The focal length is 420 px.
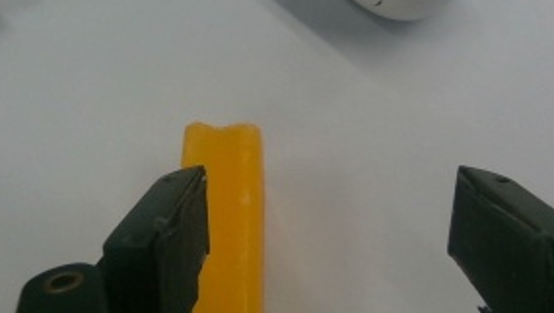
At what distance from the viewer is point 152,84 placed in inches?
9.65

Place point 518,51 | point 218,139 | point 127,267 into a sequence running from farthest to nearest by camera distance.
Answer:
point 518,51 > point 218,139 > point 127,267

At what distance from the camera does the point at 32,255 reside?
207 millimetres

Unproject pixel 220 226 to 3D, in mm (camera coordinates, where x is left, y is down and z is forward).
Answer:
(19, 24, 143)

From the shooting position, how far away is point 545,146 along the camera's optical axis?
0.741ft

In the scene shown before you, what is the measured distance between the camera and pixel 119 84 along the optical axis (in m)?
0.245

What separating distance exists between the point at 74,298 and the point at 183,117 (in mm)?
180

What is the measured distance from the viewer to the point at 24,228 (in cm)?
21.2

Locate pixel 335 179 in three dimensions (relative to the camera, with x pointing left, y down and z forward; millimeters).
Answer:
(-31, 12, 220)

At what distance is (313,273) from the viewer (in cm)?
20.1

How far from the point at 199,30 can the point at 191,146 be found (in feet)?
0.419

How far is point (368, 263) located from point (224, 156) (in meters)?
0.095

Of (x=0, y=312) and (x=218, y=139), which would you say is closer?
(x=218, y=139)

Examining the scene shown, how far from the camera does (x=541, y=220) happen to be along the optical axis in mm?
71

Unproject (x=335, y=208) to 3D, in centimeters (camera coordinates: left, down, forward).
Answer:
(-3.0, 2.7, 21.4)

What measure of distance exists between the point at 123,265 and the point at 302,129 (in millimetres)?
172

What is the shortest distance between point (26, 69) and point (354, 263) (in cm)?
21.4

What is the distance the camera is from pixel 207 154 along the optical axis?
0.507ft

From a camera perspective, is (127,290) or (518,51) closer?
(127,290)

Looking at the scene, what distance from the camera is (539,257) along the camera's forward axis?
2.63 inches

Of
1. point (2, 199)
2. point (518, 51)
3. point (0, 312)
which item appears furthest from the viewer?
point (518, 51)

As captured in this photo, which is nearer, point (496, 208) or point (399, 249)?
point (496, 208)

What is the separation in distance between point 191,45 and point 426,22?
0.144 meters
